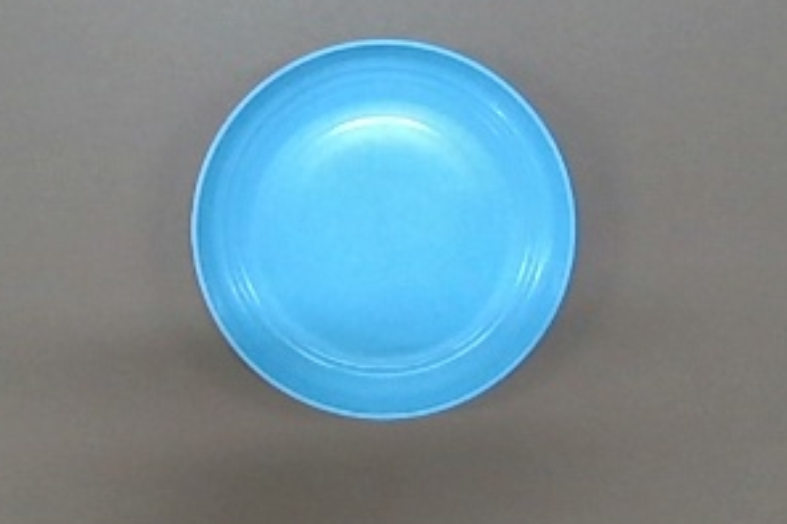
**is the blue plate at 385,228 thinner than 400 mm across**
yep

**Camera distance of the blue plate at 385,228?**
roughly 54.7 cm

